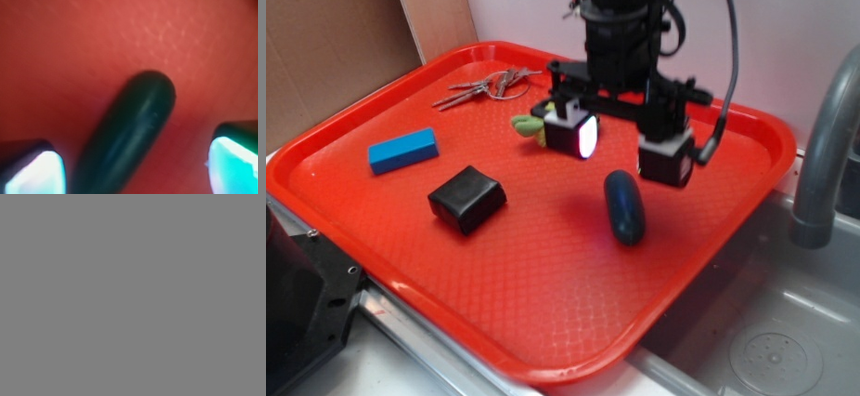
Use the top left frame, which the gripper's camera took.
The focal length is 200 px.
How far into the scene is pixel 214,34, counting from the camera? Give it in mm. 99 millimetres
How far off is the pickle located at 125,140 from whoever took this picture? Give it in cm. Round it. 9 centimetres
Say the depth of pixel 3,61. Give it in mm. 99 millimetres
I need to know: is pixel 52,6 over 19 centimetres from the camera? no
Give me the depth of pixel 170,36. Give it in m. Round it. 0.10 metres
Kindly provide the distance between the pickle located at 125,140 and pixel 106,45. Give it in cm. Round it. 5 centimetres
